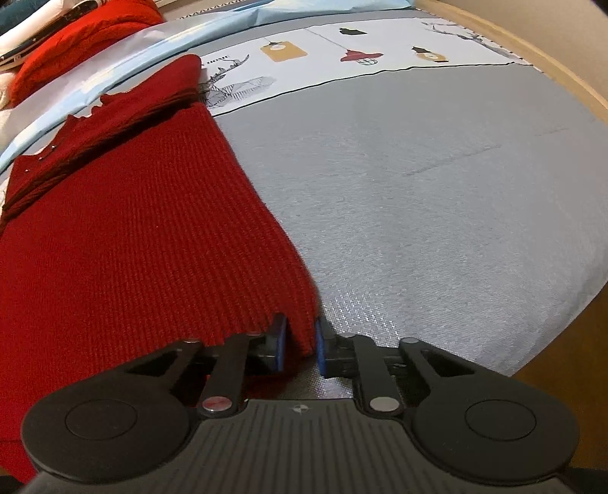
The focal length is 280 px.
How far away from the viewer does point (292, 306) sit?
15.1 cm

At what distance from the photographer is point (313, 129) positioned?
27.6cm

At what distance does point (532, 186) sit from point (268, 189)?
0.859 ft

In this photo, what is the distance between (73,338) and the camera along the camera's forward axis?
0.15 m

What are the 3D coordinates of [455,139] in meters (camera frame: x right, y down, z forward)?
(0.161, -0.121, 0.250)

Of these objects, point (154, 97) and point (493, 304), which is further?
point (154, 97)

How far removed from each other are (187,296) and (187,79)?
1.107 ft

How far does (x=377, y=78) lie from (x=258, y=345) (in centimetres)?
38.1

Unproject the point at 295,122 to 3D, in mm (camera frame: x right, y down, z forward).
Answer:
(-7, -144, 286)

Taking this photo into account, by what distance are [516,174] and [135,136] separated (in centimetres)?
45.1

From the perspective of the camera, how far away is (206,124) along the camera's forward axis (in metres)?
0.29

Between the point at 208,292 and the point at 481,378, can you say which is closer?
the point at 481,378

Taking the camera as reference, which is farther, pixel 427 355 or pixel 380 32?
pixel 380 32

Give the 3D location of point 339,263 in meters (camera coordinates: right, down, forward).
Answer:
(0.026, 0.006, 0.192)

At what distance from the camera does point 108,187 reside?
0.26m

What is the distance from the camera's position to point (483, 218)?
0.20 m

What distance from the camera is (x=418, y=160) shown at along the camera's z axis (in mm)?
238

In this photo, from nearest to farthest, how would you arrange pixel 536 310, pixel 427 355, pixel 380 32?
1. pixel 427 355
2. pixel 536 310
3. pixel 380 32

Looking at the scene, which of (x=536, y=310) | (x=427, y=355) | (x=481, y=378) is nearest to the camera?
(x=481, y=378)

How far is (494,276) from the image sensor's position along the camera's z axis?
0.17 m

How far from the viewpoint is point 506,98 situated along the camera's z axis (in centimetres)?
29.6

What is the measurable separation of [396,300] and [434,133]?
196mm

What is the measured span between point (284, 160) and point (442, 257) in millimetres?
162
